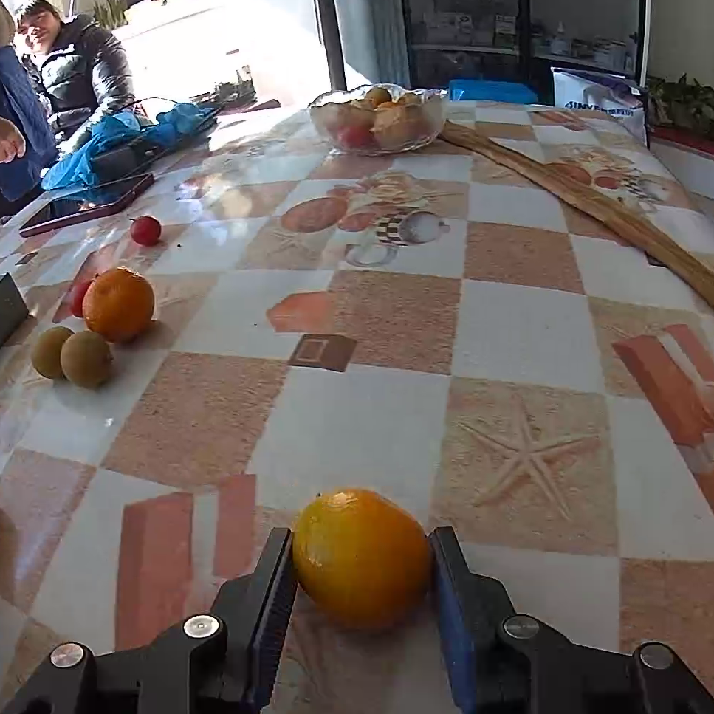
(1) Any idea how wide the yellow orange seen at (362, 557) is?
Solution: Just about 33 mm.
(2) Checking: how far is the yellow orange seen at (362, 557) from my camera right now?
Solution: 100 mm or so.
